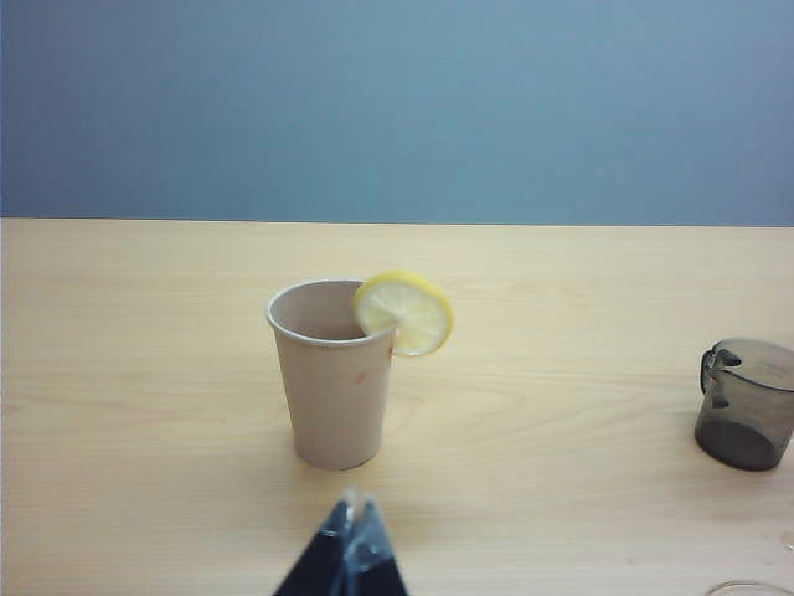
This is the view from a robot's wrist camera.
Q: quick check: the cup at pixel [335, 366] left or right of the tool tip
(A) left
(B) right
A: (A)
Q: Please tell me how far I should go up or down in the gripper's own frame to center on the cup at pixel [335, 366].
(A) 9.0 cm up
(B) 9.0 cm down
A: (B)
